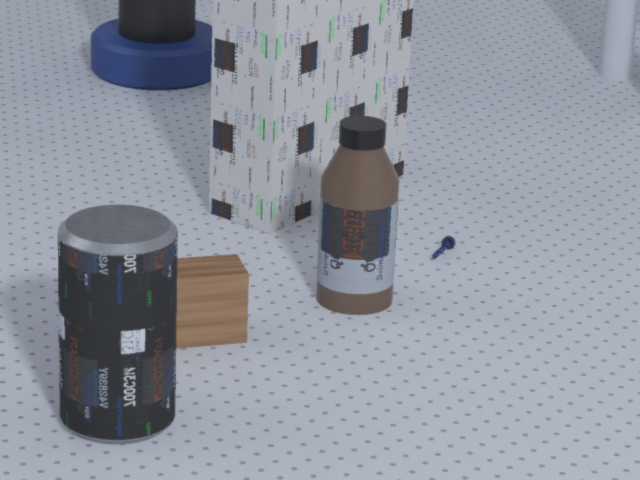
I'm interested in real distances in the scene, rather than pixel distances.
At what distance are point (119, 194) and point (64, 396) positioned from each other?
37.3 centimetres

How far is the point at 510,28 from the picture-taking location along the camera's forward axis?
6.380 feet

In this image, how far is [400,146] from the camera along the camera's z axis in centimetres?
155.3

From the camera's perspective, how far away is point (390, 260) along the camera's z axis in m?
1.33

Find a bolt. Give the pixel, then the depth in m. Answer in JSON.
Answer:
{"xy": [445, 244], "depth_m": 1.428}

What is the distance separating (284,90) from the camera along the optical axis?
1417 millimetres

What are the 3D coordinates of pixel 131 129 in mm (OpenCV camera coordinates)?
(-150, -88, 1641)

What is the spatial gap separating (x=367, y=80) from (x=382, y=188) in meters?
0.21

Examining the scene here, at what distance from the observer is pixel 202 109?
1693 mm

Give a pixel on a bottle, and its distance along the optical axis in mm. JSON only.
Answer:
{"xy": [358, 221], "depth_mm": 1303}

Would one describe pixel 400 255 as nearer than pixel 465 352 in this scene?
No

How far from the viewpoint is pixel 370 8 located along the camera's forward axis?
1473mm

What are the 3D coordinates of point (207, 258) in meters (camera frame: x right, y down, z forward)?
(-0.070, 0.012, 1.286)

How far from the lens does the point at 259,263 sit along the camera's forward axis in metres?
1.40

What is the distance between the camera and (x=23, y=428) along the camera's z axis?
3.831 feet

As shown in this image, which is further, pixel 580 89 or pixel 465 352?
pixel 580 89

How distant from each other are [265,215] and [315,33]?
0.434 feet

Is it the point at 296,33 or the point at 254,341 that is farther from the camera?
the point at 296,33

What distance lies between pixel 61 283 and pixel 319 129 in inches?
14.73
